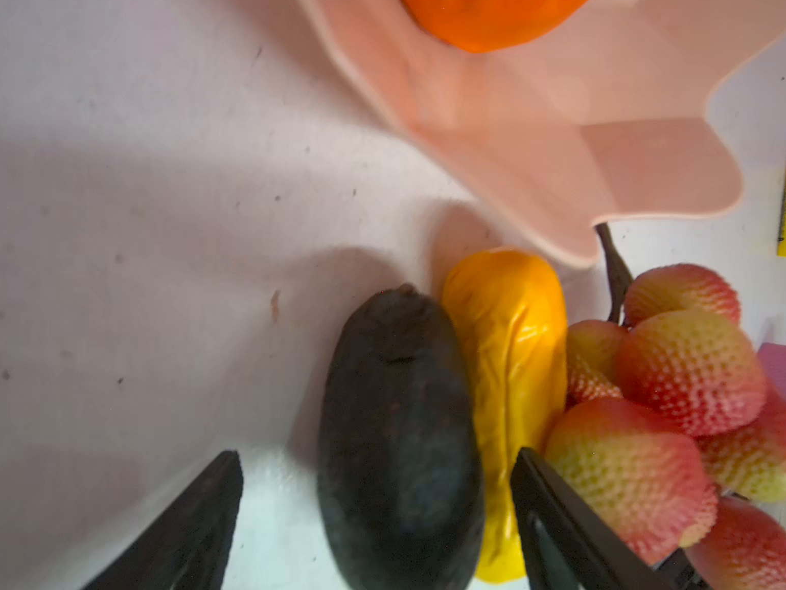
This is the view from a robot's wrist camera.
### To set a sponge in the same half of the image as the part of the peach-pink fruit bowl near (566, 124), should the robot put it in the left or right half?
Right

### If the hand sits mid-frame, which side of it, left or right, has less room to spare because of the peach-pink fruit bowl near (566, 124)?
Right

